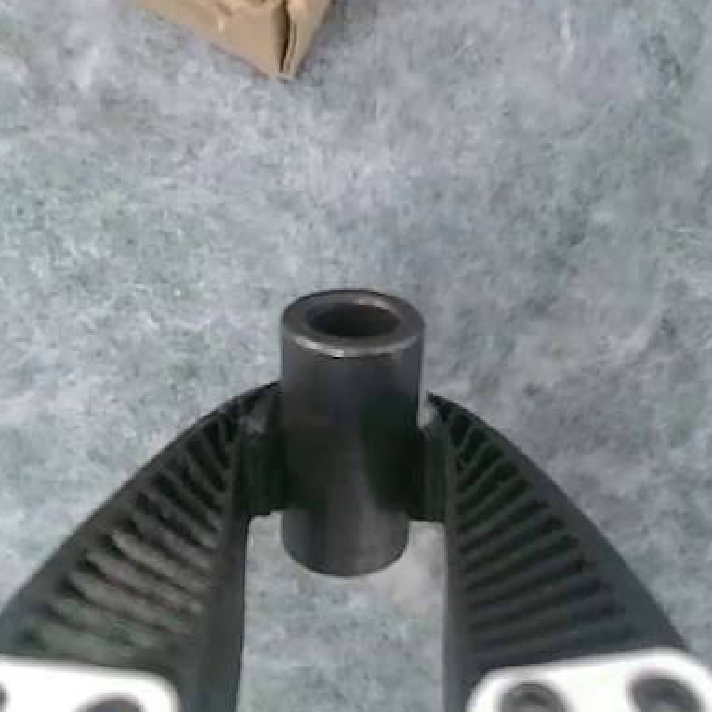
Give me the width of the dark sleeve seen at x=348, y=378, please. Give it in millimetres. 20 mm
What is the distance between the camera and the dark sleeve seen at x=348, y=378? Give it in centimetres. 10.9 cm
